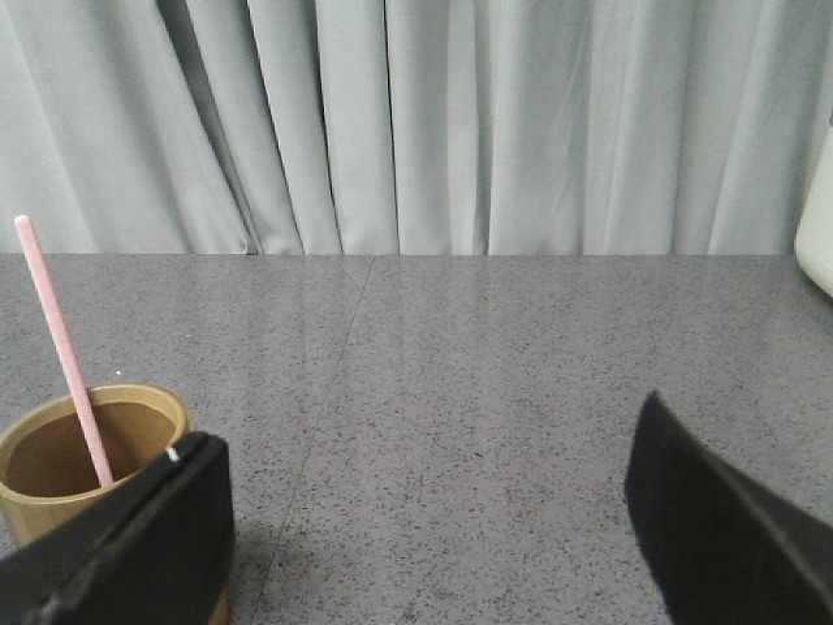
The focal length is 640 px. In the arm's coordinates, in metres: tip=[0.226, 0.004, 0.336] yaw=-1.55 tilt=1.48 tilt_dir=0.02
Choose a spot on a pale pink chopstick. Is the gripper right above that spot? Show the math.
Pale pink chopstick: pixel (24, 224)
Going straight down, the gripper lands: below the picture
Offset right in the picture ≈ -0.183 m
Offset up in the picture ≈ 0.191 m
Picture right, in the arm's axes = (cos(yaw), sin(yaw)) = (cos(-1.55), sin(-1.55)) = (0.021, -1.000)
Picture up, in the arm's axes = (-sin(yaw), cos(yaw)) = (1.000, 0.021)
Move = offset right × picture right + offset up × picture up = -0.183 × (0.021, -1.000) + 0.191 × (1.000, 0.021) = (0.187, 0.187) m
Target = tip + move = (0.226, 0.004) + (0.187, 0.187) = (0.413, 0.191) m
Length of the move = √(0.187² + 0.187²) = 0.264 m
Lined up (within 0.02 m)? 0.264 ≥ 0.02, so no
